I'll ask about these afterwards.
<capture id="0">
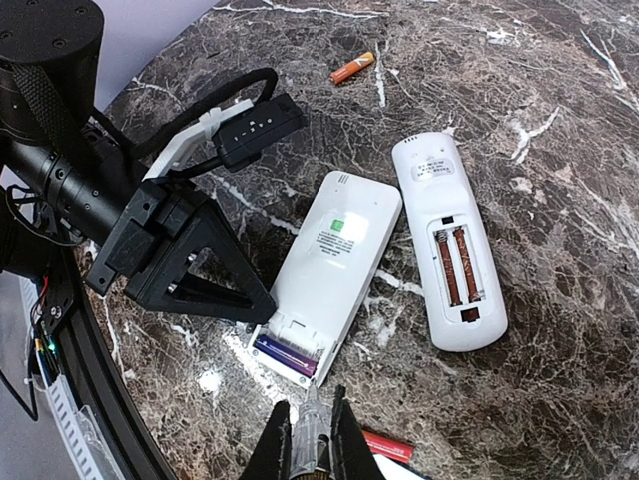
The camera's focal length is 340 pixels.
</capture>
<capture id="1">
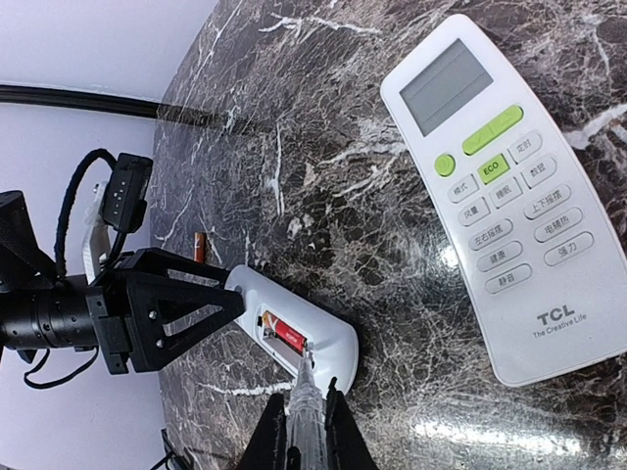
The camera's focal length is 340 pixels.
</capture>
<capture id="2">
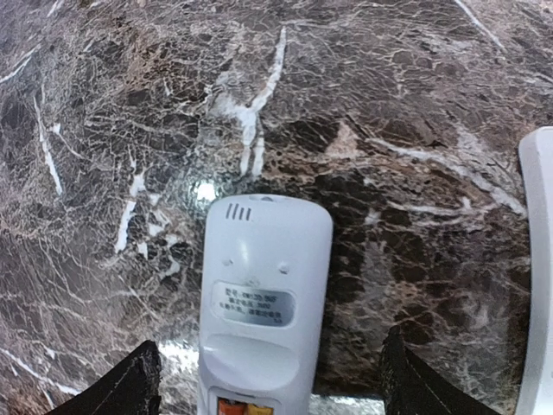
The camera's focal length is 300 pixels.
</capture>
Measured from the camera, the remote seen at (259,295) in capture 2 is 8.9 centimetres away.
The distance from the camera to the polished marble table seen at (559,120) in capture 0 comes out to 20.1 centimetres.
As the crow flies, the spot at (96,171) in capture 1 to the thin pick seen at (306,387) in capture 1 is 70.4 centimetres.
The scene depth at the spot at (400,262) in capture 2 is 10.2 centimetres.
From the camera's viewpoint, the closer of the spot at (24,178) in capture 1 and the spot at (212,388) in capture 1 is the spot at (212,388) in capture 1.
